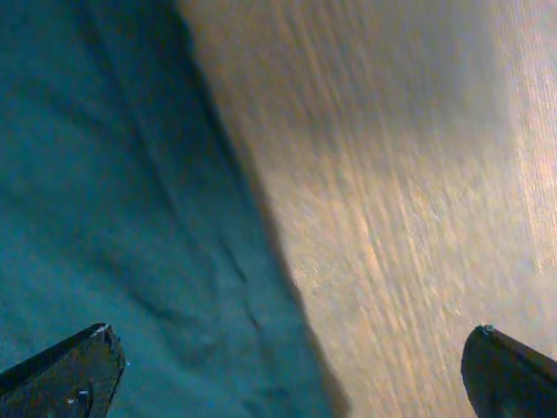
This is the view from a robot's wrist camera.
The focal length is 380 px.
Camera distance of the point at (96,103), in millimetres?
128 mm
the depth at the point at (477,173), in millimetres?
182 mm
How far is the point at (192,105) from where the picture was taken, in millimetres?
138 mm
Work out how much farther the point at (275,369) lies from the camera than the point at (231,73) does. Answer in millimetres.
22 mm
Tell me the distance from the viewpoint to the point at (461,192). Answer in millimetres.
180 mm
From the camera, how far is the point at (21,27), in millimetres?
119 mm
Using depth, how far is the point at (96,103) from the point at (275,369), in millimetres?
125 mm
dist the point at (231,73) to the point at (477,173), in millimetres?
127 mm
